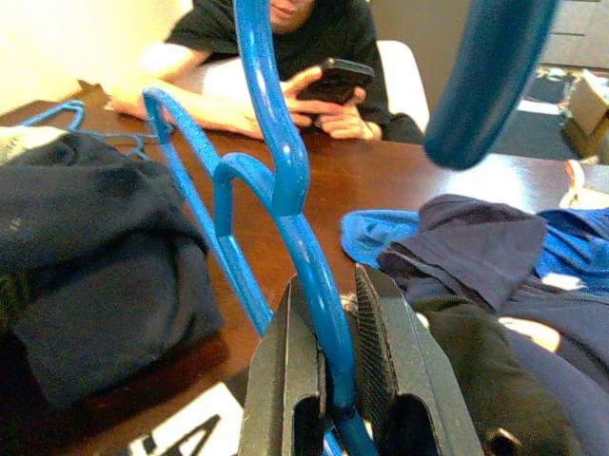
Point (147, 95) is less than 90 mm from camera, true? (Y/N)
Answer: N.
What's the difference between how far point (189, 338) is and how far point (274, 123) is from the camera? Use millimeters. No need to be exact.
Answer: The gap is 206 mm.
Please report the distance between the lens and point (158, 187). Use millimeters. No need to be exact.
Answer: Maybe 261 mm.
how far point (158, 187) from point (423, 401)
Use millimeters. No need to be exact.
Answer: About 236 mm, straight-line.
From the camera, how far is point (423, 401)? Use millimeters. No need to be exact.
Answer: Somewhere near 63 mm.
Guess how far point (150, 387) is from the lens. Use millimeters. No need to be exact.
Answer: It's 277 mm away.
